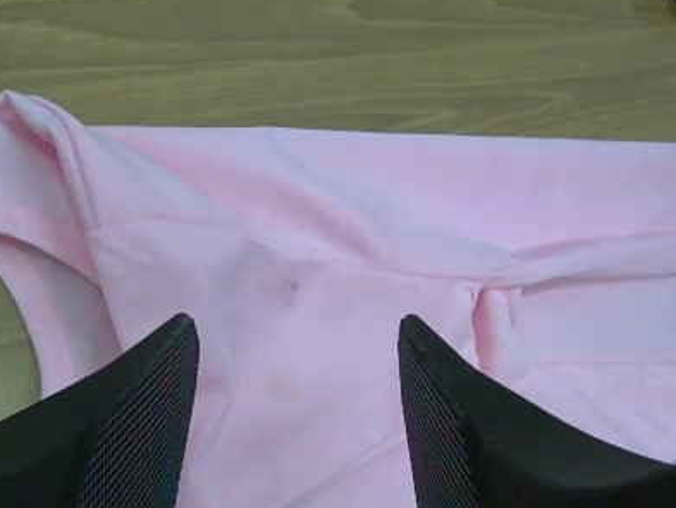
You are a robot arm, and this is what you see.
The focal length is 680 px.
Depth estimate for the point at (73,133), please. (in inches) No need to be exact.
10 in
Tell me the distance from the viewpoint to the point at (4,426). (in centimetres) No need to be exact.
9 cm
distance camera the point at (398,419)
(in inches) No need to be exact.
12 in
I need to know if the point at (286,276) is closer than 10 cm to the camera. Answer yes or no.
no
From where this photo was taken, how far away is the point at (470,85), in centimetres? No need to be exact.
39 cm
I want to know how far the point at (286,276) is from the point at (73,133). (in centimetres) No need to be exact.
11 cm
